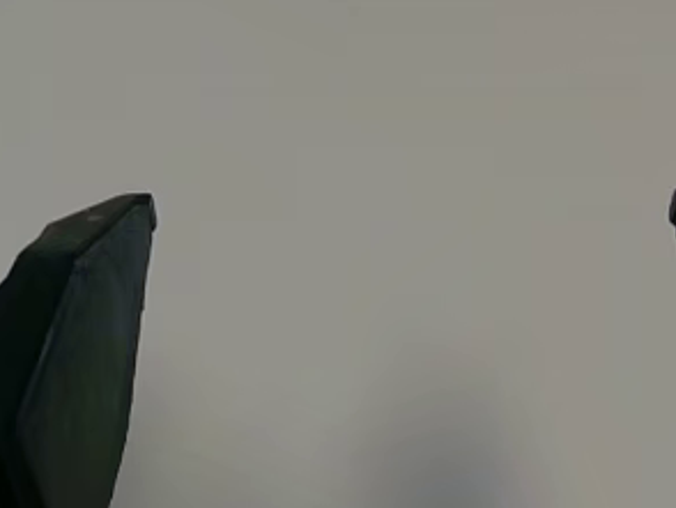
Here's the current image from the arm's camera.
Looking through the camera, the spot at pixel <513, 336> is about 230 mm away.
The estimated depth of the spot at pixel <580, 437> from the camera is 214 mm.
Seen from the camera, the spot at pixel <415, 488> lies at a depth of 205 mm.
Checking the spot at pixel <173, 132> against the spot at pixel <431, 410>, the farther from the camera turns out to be the spot at pixel <173, 132>.
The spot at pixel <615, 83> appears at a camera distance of 291 mm.
